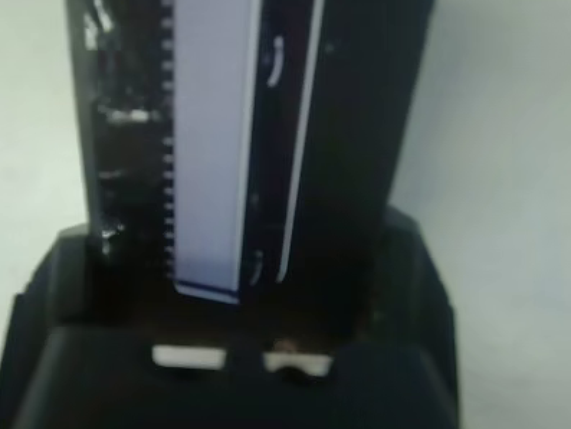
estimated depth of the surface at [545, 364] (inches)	4.6
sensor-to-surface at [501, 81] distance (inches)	5.1
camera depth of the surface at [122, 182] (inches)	2.9
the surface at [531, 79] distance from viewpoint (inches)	5.1
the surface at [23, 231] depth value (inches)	4.9
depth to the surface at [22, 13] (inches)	5.4
